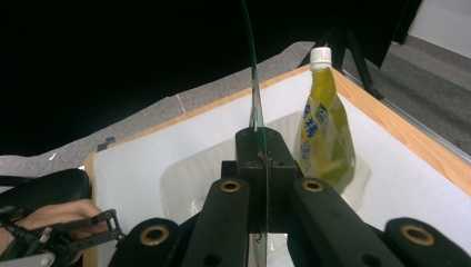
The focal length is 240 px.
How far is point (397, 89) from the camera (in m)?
1.37
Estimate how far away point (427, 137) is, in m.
0.41
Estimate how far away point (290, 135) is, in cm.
36.8
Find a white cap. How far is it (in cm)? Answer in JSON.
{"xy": [321, 53], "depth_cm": 23.1}
